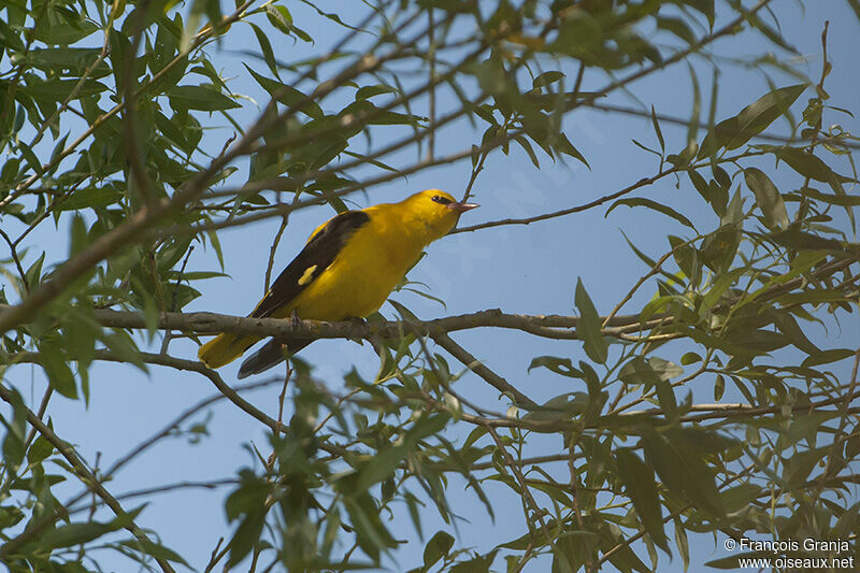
[INFO] depth of the green leaf at <749, 120>: 80 cm
[INFO] the green leaf at <749, 120> real-world length: 8 cm
[INFO] object width the green leaf at <749, 120>: 2 cm
